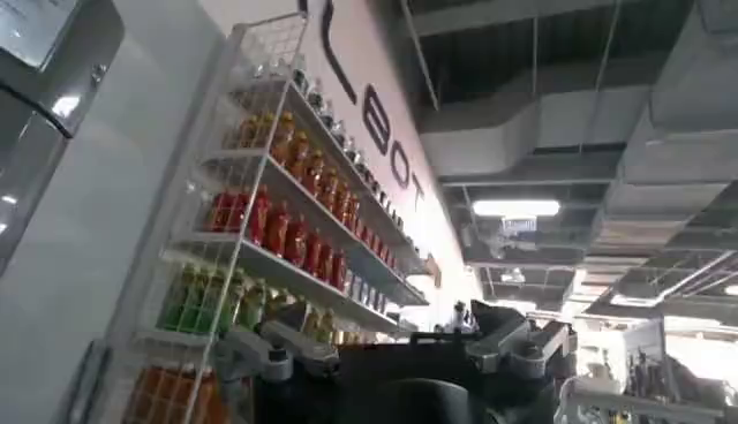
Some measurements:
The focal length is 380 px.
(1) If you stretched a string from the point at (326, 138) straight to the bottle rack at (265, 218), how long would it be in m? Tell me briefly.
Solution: Best guess: 0.49 m.
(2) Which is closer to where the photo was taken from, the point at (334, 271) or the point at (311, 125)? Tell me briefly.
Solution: The point at (311, 125) is in front.
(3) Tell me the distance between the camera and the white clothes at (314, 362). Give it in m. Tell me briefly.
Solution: This photo doesn't show any white clothes.
